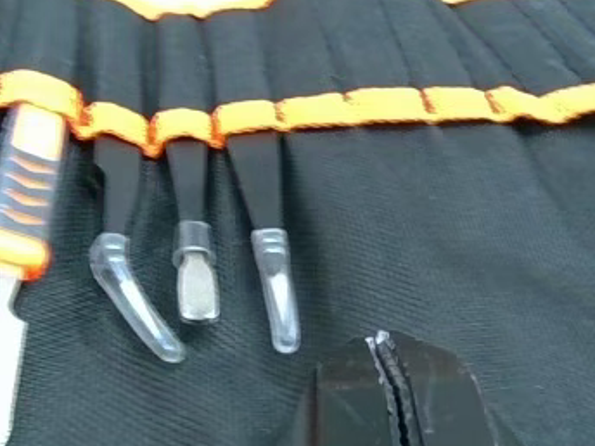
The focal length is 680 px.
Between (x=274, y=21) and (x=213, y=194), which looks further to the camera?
(x=274, y=21)

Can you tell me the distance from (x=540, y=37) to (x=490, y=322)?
96 mm

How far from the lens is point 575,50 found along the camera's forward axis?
0.555 feet

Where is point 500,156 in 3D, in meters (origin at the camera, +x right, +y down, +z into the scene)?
(0.041, -0.013, 0.138)

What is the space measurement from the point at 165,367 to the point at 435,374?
0.148 ft

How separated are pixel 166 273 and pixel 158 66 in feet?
0.193

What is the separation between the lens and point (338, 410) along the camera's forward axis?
7.0 cm

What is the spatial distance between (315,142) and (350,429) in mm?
79

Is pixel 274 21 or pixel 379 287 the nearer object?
pixel 379 287

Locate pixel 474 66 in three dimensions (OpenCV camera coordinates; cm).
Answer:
(4.2, -3.7, 16.3)

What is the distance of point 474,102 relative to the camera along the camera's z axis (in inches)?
5.88

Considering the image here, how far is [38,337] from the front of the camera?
0.105m

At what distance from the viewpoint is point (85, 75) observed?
0.146 meters

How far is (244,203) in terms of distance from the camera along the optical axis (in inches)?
4.99

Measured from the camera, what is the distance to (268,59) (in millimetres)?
160

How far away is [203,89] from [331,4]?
4.3 cm

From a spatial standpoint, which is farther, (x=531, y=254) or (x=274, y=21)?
(x=274, y=21)

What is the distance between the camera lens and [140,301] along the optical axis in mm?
109

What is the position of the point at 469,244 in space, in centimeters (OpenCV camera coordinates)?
(3.1, 0.4, 12.0)

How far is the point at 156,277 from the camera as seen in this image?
0.384 feet

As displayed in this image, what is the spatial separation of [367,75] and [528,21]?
57 millimetres
